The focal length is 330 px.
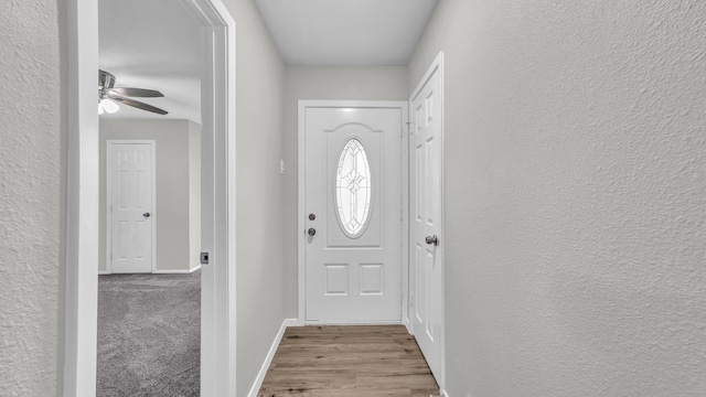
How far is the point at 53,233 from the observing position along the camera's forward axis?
64cm

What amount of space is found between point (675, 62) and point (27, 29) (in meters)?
1.13

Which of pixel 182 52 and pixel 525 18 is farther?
pixel 182 52

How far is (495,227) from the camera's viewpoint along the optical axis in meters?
1.28

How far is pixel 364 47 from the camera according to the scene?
265 cm

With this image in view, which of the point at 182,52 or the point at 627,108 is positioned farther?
the point at 182,52

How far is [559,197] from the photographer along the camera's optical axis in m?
0.89

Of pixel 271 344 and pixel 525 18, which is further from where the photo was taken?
pixel 271 344

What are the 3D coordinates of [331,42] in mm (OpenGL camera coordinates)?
(-165, 1197, -2566)

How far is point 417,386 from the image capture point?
6.77 feet

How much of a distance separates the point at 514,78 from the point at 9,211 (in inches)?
51.7

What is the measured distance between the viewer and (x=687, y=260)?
0.57 m

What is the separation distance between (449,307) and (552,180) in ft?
3.69

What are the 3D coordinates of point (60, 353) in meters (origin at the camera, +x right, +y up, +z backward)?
(-0.58, -0.30, -0.66)

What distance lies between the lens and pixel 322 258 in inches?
118

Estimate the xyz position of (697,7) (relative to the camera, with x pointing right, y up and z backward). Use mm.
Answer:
(563, 313, -546)

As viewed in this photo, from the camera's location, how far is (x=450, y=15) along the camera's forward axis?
1788 mm

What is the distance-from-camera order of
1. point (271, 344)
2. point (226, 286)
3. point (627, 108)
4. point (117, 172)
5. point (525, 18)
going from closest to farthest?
1. point (627, 108)
2. point (525, 18)
3. point (226, 286)
4. point (271, 344)
5. point (117, 172)

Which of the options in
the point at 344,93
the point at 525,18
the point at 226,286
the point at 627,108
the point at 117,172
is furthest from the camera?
the point at 117,172

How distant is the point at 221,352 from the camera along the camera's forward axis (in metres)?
1.51

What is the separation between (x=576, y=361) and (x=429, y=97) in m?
1.81

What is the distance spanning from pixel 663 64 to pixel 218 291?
162cm

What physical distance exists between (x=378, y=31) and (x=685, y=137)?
2166 mm
